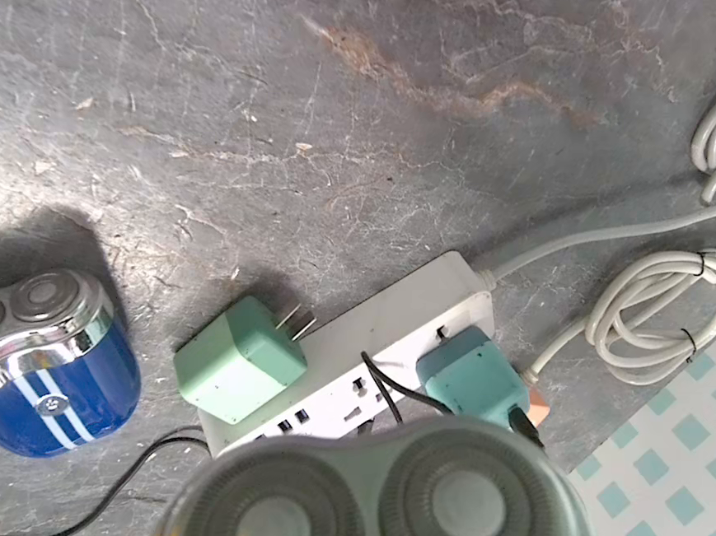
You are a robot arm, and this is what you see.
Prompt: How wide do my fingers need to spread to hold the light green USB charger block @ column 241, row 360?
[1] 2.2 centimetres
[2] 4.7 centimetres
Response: [2] 4.7 centimetres

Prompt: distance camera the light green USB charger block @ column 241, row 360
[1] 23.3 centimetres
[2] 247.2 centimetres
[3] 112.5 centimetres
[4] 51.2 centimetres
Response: [1] 23.3 centimetres

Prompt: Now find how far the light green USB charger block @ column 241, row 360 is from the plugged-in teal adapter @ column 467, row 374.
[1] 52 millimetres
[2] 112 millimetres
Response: [2] 112 millimetres

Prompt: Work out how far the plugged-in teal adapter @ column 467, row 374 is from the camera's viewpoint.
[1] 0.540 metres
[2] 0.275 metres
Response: [2] 0.275 metres

